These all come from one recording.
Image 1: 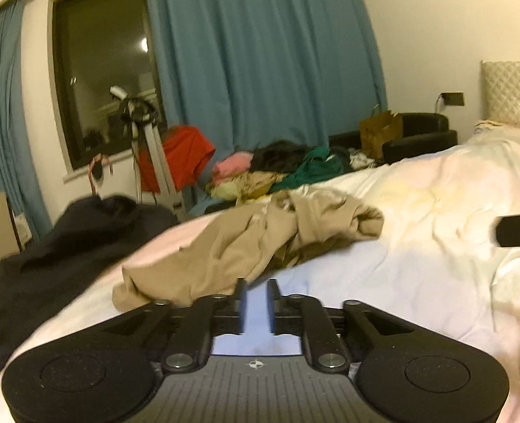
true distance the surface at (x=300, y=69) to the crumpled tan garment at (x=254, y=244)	163 centimetres
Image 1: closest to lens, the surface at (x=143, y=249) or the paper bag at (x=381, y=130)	The surface at (x=143, y=249)
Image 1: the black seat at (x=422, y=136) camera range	107 centimetres
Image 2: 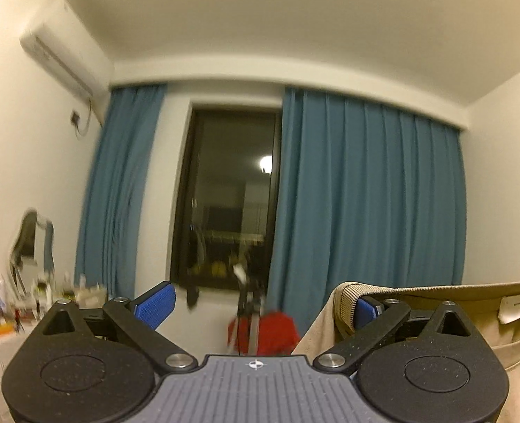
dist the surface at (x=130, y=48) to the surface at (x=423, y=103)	235 centimetres
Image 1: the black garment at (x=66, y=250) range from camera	35 centimetres
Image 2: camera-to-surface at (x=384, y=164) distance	176 centimetres
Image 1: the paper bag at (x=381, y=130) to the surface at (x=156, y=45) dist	144 centimetres
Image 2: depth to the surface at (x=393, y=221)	172 centimetres
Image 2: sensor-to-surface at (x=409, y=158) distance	177 centimetres
